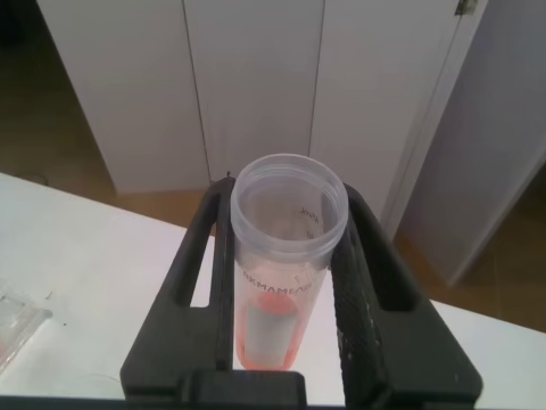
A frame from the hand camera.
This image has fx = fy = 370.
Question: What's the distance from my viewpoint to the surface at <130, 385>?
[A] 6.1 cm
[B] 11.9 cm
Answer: A

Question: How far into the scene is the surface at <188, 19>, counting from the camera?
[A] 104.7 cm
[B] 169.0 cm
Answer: A

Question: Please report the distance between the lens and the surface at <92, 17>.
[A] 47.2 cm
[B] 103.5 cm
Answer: B

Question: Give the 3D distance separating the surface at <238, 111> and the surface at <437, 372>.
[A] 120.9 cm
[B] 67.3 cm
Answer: A

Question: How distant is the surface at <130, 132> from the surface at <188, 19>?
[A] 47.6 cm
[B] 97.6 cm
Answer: A

